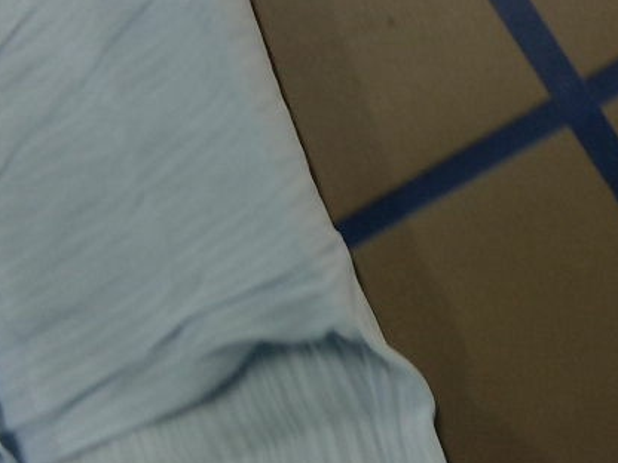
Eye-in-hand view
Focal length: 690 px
Input: Can you tell how far point [327, 266] is from the camera?
(A) 1.535 metres
(B) 0.392 metres
(C) 0.776 metres
(D) 0.198 metres
Output: (D) 0.198 metres
Input: Can you tell how far point [12, 208] is from the camera?
(A) 0.389 metres
(B) 0.244 metres
Output: (B) 0.244 metres
Input: Can you tell how far point [568, 362] is from the camera?
(A) 0.196 metres
(B) 0.383 metres
(C) 0.751 metres
(D) 1.471 metres
Output: (A) 0.196 metres
